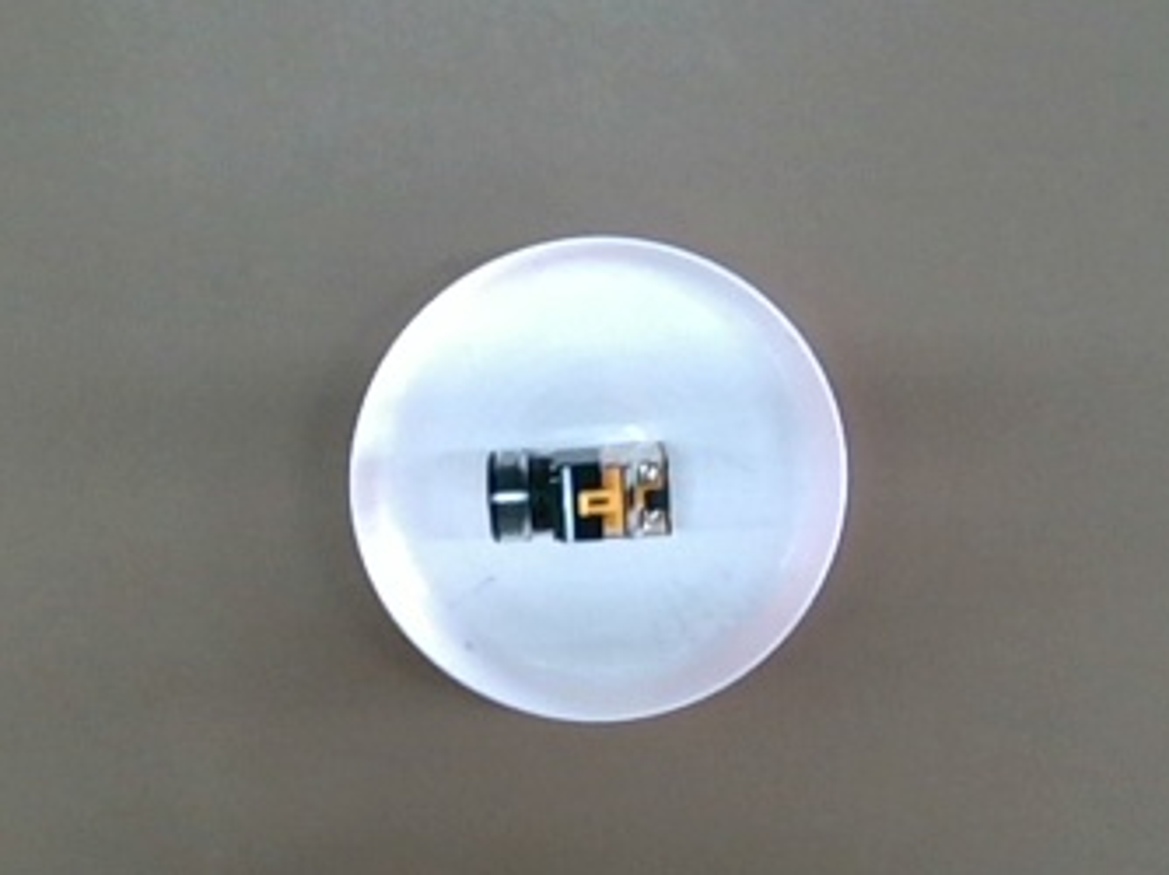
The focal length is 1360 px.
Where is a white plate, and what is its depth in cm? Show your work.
Position in the image: (572, 341)
Edges: (351, 479), (845, 479)
Apparent size = 845 − 351 = 494 px
Real size ≈ 18.5 cm
Distance from the camera = focal length × real size ÷ apparent size = 1360 × 18.5 ÷ 494 = 50.9 cm
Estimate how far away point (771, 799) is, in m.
0.553
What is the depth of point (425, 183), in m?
0.495
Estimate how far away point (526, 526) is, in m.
0.497
